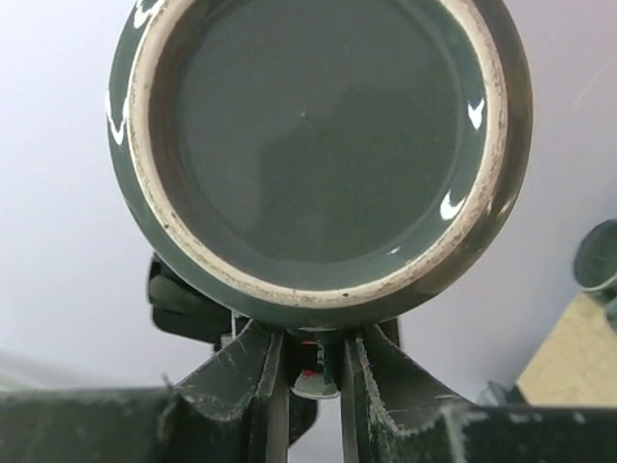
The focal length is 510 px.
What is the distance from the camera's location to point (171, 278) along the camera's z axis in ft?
1.016

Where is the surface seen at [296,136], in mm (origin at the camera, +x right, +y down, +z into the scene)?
(-2, -18, 100)

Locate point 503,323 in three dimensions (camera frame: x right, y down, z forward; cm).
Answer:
(26.8, 12.6, 68.9)

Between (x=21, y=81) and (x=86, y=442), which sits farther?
(x=21, y=81)

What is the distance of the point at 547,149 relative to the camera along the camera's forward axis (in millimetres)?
617

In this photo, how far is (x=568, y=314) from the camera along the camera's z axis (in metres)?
0.634

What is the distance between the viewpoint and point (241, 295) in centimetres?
9.9

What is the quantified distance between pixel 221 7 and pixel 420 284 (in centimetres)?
6.5

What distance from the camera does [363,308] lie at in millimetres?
99

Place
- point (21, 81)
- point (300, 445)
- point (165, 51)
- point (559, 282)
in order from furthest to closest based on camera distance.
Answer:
point (300, 445) > point (559, 282) > point (21, 81) > point (165, 51)

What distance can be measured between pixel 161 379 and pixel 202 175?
68.8cm

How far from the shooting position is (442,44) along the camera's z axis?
94 millimetres

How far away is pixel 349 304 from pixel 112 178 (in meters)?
0.609

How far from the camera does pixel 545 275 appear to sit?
665 mm

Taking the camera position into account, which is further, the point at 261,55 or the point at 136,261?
the point at 136,261

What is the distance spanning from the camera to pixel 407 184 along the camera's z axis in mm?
99

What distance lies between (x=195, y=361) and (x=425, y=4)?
0.683 meters

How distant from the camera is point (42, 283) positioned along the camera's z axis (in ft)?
2.264

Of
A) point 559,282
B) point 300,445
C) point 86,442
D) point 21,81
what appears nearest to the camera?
point 86,442

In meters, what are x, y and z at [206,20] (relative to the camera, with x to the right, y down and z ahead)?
(-0.019, -0.040, 0.097)

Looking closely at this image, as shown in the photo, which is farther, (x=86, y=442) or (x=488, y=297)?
(x=488, y=297)

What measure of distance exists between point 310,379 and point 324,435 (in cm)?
69.5

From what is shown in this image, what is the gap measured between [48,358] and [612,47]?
2.736 ft
